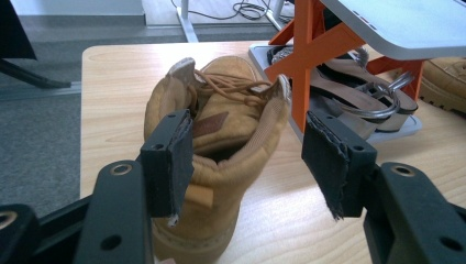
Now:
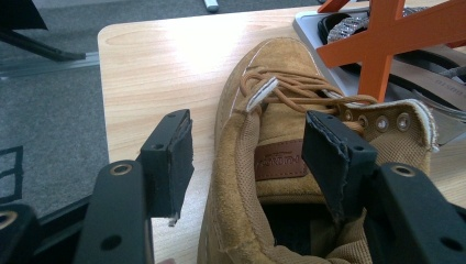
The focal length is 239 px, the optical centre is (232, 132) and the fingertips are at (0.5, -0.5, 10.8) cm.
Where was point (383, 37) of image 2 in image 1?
[302, 56]
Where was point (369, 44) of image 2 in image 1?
[295, 62]
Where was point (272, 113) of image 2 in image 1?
[211, 103]
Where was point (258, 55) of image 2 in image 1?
[209, 67]
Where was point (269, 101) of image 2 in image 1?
[209, 93]
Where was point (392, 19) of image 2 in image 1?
[306, 42]
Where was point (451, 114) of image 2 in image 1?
[356, 113]
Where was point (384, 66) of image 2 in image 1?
[305, 78]
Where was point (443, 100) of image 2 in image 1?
[352, 104]
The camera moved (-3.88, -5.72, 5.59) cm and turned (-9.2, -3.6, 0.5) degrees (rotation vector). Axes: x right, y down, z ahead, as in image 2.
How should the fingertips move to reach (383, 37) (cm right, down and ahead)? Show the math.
Same point in image 1: (302, 56)
Lens distortion: small
Corrected for the turn = (302, 56) rotated by (9.2, 3.6, -0.5) degrees = (323, 8)
Shift in x = 323 − 383 = -60 px
Pixels from centre = 323 − 232 = 91 px
Depth = (focal length × move right − pixels from centre × move ahead) / shift = (239 × (-3.88) − 91 × 5.59) / (-60) = (-927.32 − 508.69) / (-60) = -1436.01 / (-60) = 23.9 cm
Right of the camera = (x − centre x) × depth / focal length = (383 − 232) × 23.9 / 239 = 15.1 cm
Down from the camera = (y − centre y) × depth / focal length = (37 − 132) × 23.9 / 239 = -9.5 cm
From the fingertips = (right, down, depth) − fingertips = (15.1, -9.5, 23.9) − (0.5, -0.5, 10.8) = (14.6, -9.0, 13.1) cm
Is that point where the fingertips would close? no
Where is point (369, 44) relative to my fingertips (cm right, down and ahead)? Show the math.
Same point in image 1: (295, 62)
Lens distortion: small
Corrected for the turn = (295, 62) rotated by (9.2, 3.6, -0.5) degrees = (315, 15)
Shift in x = 315 − 369 = -54 px
Pixels from centre = 315 − 232 = 83 px
Depth = (focal length × move right − pixels from centre × move ahead) / shift = (239 × (-3.88) − 83 × 5.59) / (-54) = (-927.32 − 463.97) / (-54) = -1391.29 / (-54) = 25.8 cm
Right of the camera ≈ 15.0 cm
Down from the camera ≈ -9.5 cm
From the fingertips = (right, down, depth) − fingertips = (15.0, -9.5, 25.8) − (0.5, -0.5, 10.8) = (14.5, -9.0, 15.0) cm
Is that point where the fingertips would close? no
